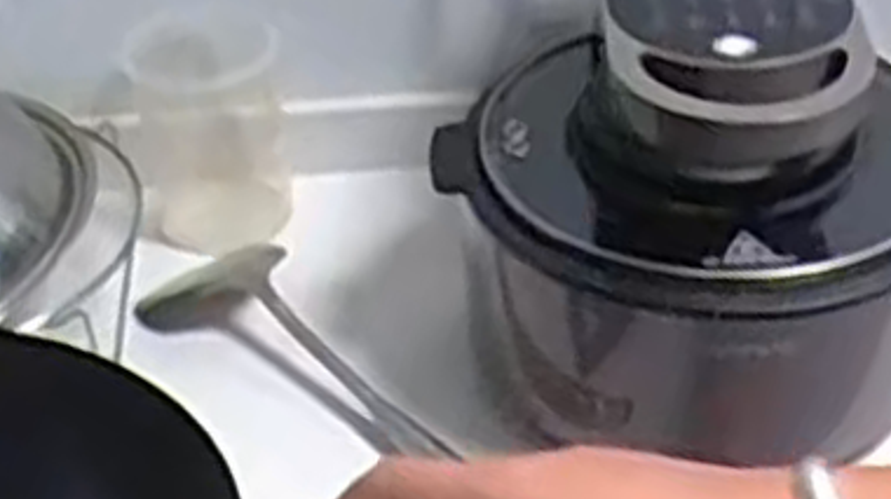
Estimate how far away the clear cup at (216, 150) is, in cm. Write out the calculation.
Endpoints: (191, 15), (216, 256)
True size ≈ 16.8 cm
Size in the image = √((216 − 191)² + (256 − 15)²) = 242 px
Focal length ≈ 1520 px
Depth = focal length × true size / size in the image = 1520 × 16.8 / 242 = 105.5 cm
